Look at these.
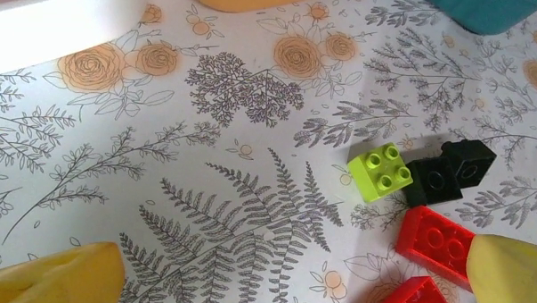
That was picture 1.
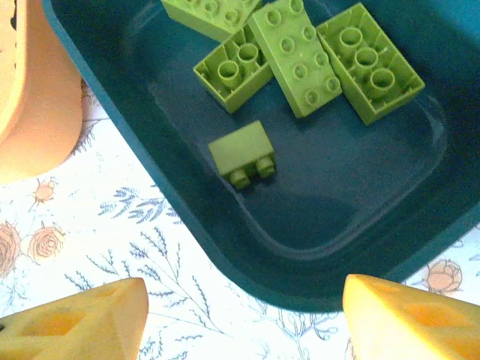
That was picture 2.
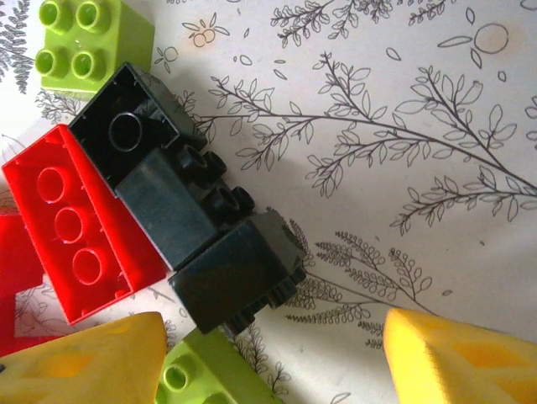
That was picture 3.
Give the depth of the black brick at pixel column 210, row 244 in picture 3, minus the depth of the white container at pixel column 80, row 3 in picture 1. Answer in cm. -9.1 centimetres.
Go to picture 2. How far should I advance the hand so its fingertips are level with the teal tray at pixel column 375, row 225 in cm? 6.9 centimetres.
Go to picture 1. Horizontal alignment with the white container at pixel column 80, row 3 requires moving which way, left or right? Left.
